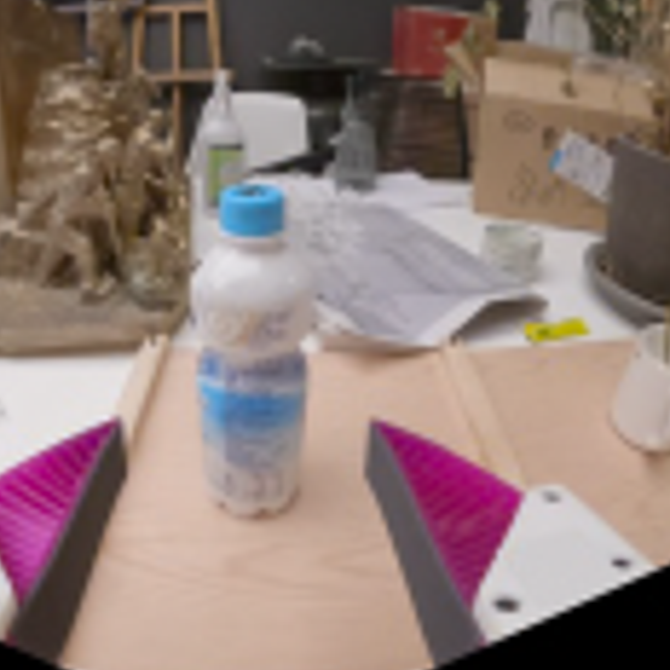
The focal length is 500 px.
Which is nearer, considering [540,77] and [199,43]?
[540,77]

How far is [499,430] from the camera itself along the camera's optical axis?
1.238 feet

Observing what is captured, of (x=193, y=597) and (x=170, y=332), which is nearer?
(x=193, y=597)

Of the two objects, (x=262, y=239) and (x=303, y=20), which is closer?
(x=262, y=239)

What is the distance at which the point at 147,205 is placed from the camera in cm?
60.4

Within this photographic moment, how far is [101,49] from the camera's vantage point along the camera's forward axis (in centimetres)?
53.8

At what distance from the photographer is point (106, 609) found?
9.36 inches

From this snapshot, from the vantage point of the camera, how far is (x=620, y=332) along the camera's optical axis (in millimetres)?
539

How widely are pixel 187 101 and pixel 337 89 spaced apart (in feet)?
2.409

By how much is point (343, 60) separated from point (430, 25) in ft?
1.546

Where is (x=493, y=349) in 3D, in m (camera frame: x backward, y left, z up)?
(-0.503, -0.164, -0.020)

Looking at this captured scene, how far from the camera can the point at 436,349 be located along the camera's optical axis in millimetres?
491

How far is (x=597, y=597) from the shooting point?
7.1 centimetres

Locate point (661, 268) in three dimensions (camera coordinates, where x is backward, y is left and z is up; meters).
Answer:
(-0.508, -0.398, 0.055)

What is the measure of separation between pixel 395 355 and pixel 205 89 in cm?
214.6

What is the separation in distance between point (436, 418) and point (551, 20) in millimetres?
2230

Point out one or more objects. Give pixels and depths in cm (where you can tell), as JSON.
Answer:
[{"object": "light wooden table", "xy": [239, 592], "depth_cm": 26.6}, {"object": "clear plastic water bottle", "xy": [251, 349]}]

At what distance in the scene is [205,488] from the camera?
0.331 meters
